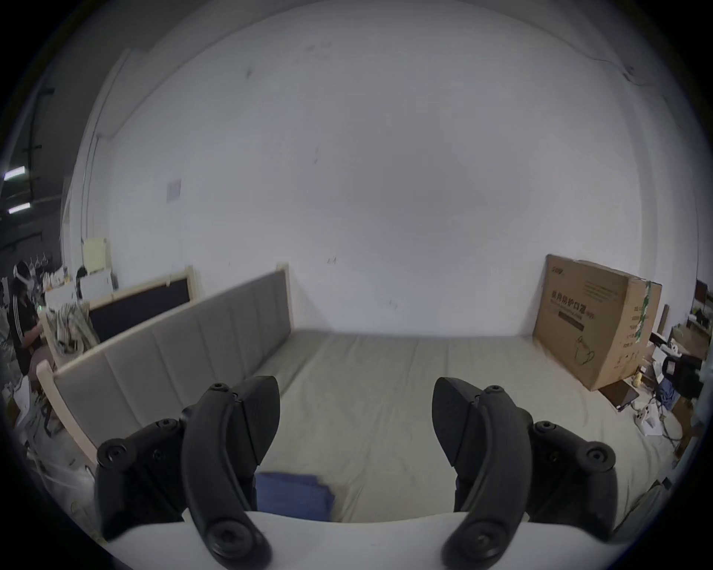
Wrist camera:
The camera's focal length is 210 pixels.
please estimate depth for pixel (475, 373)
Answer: 743 millimeters
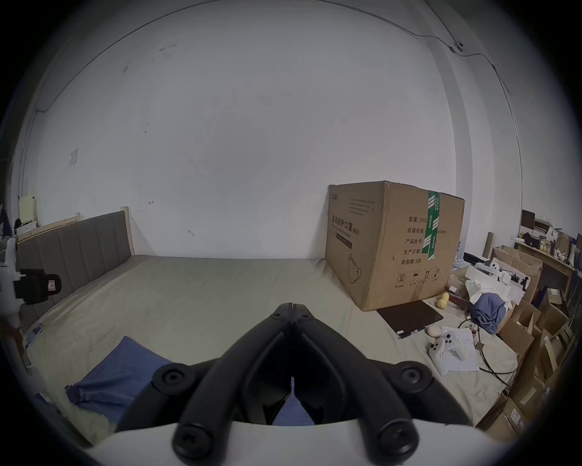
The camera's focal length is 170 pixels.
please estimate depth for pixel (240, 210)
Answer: 1059 millimeters
